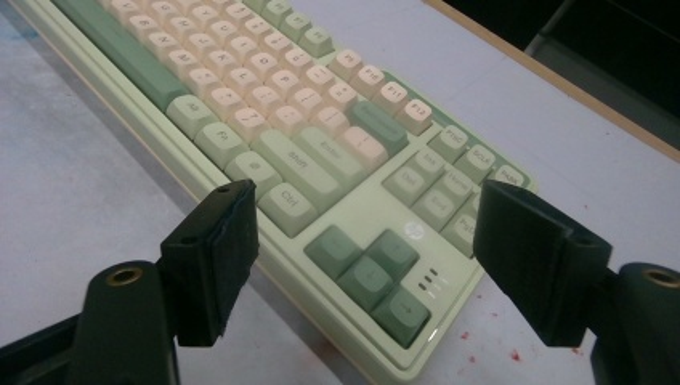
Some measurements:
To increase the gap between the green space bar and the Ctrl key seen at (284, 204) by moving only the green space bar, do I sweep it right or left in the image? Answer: left
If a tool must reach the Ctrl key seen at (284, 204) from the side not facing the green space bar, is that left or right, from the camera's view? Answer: right
